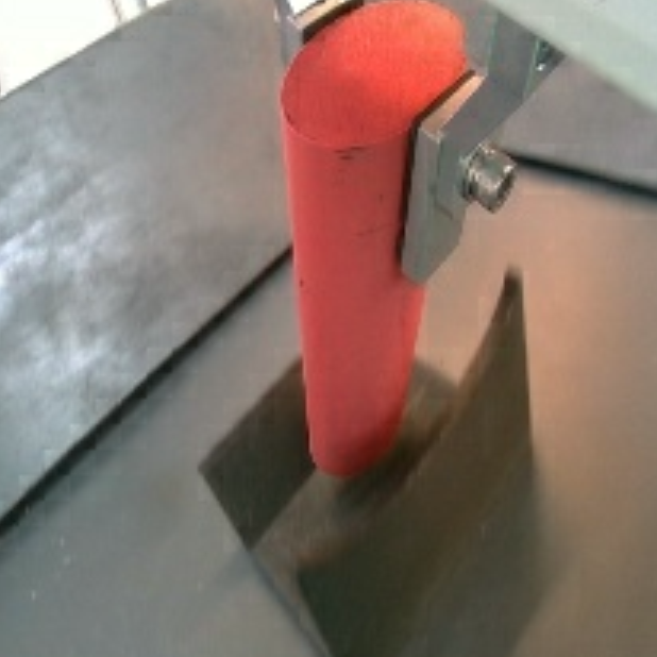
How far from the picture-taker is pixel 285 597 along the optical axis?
0.738ft

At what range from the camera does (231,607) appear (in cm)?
23.8

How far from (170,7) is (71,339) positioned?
0.768 feet

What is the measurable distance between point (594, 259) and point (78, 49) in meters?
0.405

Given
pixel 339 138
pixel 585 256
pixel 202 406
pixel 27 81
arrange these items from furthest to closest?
1. pixel 27 81
2. pixel 202 406
3. pixel 585 256
4. pixel 339 138

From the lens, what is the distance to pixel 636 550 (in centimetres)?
19.6

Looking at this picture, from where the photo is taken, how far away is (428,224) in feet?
0.446

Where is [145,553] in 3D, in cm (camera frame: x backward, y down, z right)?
(-27.3, 9.0, -9.8)

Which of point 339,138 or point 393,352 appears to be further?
point 393,352

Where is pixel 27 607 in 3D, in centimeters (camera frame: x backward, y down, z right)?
(-27.6, 11.3, -16.2)

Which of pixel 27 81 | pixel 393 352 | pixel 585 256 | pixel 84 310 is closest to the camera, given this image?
pixel 393 352

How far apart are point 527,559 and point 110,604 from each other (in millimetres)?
204

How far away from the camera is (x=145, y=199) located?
1.248ft

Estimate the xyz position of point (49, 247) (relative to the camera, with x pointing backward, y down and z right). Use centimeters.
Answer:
(-35.6, -4.4, -19.8)

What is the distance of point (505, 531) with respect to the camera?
0.218m

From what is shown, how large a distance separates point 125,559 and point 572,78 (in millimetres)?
379

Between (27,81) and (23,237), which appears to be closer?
(23,237)

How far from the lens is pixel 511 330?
0.652 feet

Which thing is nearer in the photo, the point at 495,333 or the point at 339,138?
the point at 339,138

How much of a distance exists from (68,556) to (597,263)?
335mm

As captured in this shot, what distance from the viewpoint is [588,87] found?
0.347 metres

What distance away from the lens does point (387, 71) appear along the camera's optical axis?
13.5 centimetres

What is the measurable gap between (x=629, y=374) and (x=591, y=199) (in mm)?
125
